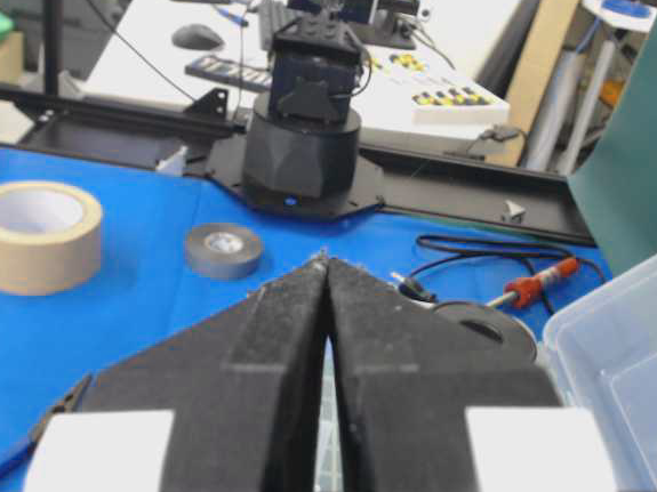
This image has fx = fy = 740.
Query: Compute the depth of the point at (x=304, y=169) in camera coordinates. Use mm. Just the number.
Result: 752
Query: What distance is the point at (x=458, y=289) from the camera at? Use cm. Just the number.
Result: 68.3
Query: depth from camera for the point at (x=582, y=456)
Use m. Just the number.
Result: 0.077
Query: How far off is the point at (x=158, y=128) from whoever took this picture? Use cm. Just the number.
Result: 95.7
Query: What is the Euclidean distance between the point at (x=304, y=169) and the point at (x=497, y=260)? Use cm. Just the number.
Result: 21.3
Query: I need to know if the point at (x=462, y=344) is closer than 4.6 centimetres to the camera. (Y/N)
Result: N.
